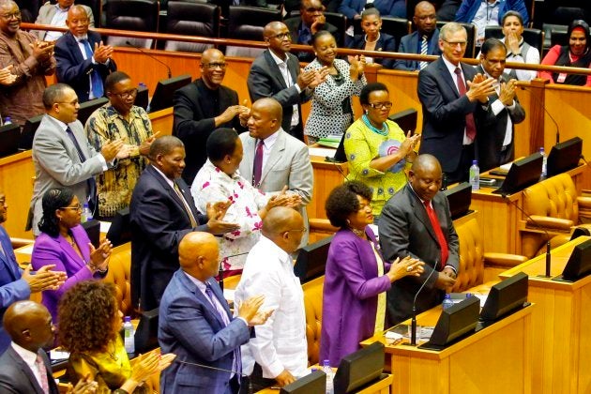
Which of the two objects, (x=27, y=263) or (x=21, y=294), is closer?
(x=21, y=294)

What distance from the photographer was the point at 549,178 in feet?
49.0

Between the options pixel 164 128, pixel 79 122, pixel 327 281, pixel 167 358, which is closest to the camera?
pixel 167 358

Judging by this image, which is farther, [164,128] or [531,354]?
[164,128]

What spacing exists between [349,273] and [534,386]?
1891mm

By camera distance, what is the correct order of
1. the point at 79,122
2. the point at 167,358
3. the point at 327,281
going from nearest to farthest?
the point at 167,358 < the point at 327,281 < the point at 79,122

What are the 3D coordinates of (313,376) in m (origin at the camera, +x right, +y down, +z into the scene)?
(0.07, 0.67, 9.09)

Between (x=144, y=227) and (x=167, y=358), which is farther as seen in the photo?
(x=144, y=227)

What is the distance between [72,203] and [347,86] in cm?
517

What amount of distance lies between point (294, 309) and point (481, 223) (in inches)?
196

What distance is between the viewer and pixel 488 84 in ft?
46.5

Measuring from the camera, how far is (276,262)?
31.7ft

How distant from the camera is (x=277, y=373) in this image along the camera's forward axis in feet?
31.3

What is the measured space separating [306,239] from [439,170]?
2.15m

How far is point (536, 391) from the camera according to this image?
1201 cm

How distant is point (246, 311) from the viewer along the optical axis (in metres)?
9.23

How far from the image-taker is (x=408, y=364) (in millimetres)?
10400

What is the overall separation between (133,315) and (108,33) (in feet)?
22.3

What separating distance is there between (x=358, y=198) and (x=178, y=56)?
8.25 meters

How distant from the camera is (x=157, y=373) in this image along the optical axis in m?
10.2

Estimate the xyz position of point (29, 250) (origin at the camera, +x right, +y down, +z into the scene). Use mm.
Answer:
(-1362, 271, 12510)

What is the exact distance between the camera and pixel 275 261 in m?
9.67

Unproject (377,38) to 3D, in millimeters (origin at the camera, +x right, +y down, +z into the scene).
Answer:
(614, -1183, 18289)
